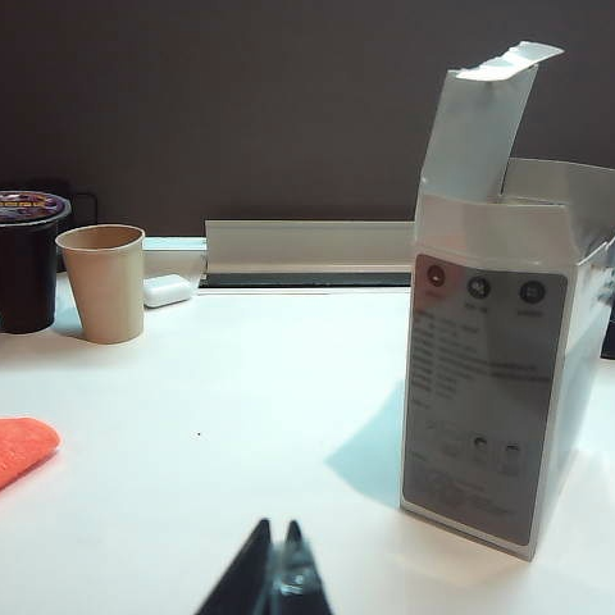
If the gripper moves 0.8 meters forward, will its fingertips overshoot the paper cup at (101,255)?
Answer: yep
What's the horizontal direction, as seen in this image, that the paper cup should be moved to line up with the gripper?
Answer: right
